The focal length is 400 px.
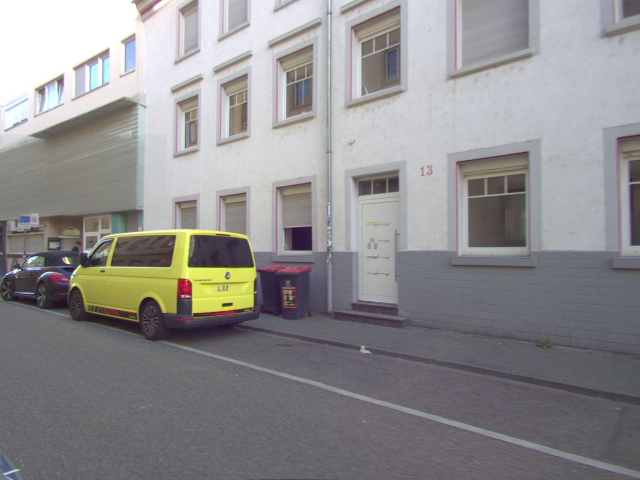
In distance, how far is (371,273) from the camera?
27.3 ft

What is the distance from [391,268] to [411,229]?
933mm

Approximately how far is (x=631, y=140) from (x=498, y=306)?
2899 mm

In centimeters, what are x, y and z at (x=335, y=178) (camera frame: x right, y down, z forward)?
(33, -128, 858)

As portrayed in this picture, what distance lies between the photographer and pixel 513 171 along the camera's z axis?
6.76m

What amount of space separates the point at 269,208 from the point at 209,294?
3.70 meters

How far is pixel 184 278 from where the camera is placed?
6.32m

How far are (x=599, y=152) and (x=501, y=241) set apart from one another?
6.00 feet

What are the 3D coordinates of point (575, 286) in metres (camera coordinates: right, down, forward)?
(3.67, 0.64, 5.98)

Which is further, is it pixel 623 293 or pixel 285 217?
pixel 285 217

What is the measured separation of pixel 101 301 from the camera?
7682mm

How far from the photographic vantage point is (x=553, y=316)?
6.11 meters

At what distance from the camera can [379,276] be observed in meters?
8.18

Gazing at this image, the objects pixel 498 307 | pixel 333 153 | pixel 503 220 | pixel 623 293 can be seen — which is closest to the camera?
pixel 623 293

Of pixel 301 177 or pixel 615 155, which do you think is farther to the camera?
pixel 301 177

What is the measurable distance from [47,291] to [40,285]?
17.8 inches

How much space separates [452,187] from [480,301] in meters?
1.93

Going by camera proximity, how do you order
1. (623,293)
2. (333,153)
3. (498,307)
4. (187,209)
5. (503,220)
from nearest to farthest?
(623,293) < (498,307) < (333,153) < (503,220) < (187,209)

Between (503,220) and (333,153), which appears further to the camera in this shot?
(503,220)

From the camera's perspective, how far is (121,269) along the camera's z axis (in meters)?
7.30

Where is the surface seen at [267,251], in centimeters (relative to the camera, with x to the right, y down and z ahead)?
(-130, 27, 980)

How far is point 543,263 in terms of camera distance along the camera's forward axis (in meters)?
6.25

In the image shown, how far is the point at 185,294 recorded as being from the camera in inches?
250
